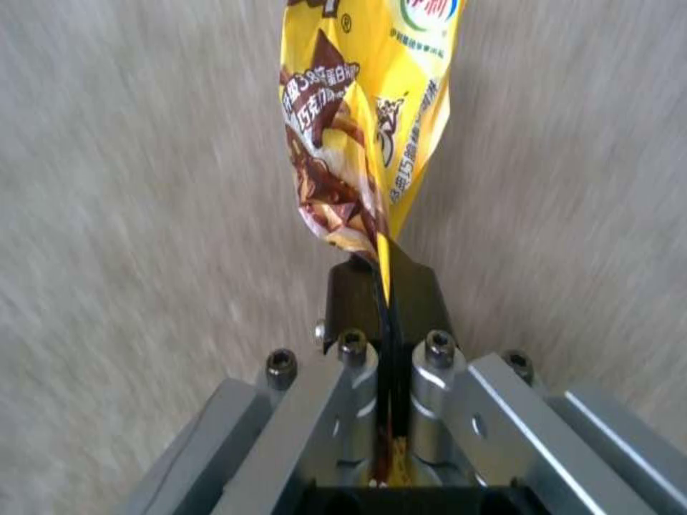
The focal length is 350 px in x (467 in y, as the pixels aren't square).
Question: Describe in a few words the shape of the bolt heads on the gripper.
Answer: Round with recessed sockets

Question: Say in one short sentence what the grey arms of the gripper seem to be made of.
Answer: They seem to be made of metal.

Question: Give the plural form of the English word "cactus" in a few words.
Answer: Cacti or cactuses

Question: From where the camera stands, is the spot at pixel [148, 211] or the glossy yellow snack wrapper located at [366, 121] closer?
Answer: the glossy yellow snack wrapper located at [366, 121]

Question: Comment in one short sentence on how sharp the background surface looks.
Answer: The background surface looks blurry and streaked.

